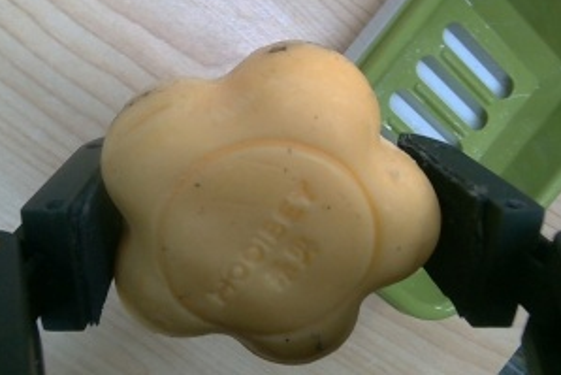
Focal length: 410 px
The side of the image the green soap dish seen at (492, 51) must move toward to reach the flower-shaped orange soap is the left.
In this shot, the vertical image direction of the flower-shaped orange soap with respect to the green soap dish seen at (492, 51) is down.
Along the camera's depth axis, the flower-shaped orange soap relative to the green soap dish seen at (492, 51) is closer.
